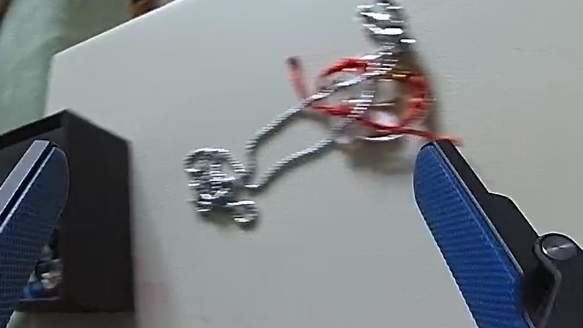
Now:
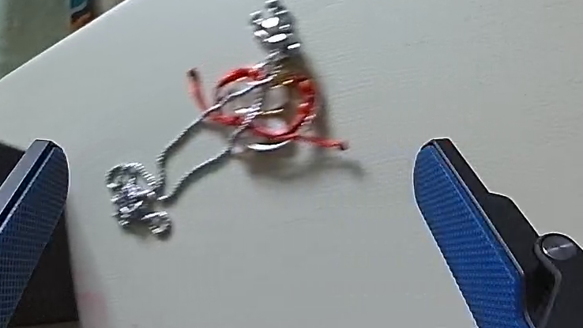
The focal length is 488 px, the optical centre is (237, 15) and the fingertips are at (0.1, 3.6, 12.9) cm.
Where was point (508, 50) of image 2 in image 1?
out of view
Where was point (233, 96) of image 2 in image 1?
[339, 87]
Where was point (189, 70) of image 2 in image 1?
[289, 58]
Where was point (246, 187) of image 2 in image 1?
[348, 179]
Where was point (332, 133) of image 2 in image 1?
[444, 129]
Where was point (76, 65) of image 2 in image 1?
[149, 46]
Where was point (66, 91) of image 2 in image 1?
[137, 71]
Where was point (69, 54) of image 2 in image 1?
[141, 34]
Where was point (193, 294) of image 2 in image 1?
[277, 288]
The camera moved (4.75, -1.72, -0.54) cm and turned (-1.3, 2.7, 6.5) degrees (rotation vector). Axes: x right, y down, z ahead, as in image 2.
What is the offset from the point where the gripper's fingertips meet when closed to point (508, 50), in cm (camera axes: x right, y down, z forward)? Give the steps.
Match in image 1: out of view, so can't triangulate
Depth ≈ 19.2 cm
Right of the camera ≈ 12.0 cm
Down from the camera ≈ 1.6 cm
From the fingertips = (right, down, depth) - fingertips = (12.0, 1.6, 19.2) - (0.1, 3.6, 12.9) = (11.9, -2.0, 6.3) cm
If I closed now, would that point be between the fingertips? no
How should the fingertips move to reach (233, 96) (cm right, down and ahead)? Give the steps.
Match in image 1: (339, 87)
Lens distortion: small
With the camera's turn undone = (339, 87) rotated by (1.3, -2.7, -6.5) degrees = (322, 65)
Disparity in x = 322 - 233 = 89 px
Pixels from centre = 322 - 237 = 85 px
Depth = (focal length × move right - pixels from centre × move ahead) / disparity = (488 × 4.75 - 85 × (-0.54)) / 89 = (2318 - (-45.9)) / 89 = 2363.9 / 89 = 26.6 cm
Right of the camera = (x - centre x) × depth / focal length = (233 - 237) × 26.6 / 488 = -0.2 cm
Down from the camera = (y - centre y) × depth / focal length = (96 - 15) × 26.6 / 488 = 4.4 cm
From the fingertips = (right, down, depth) - fingertips = (-0.2, 4.4, 26.6) - (0.1, 3.6, 12.9) = (-0.3, 0.8, 13.7) cm
If I closed now, would that point be between the fingertips? no
